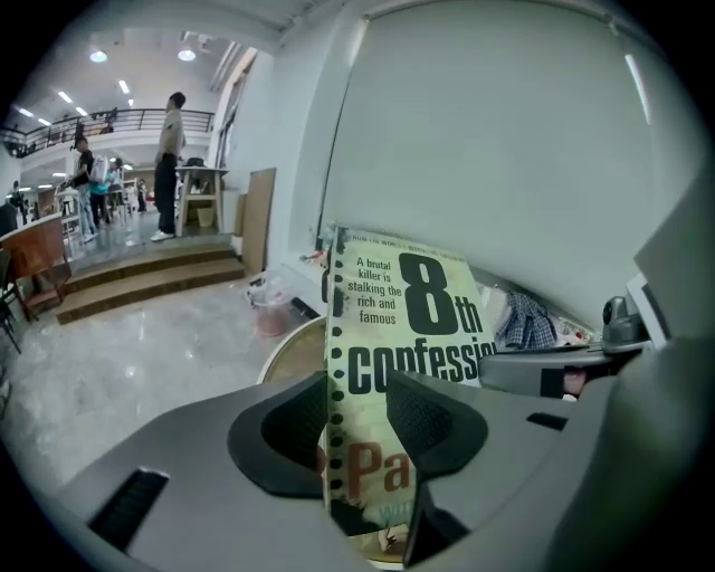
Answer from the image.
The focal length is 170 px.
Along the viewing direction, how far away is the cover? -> roughly 4.7 inches
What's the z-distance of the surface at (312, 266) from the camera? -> roughly 41.1 inches
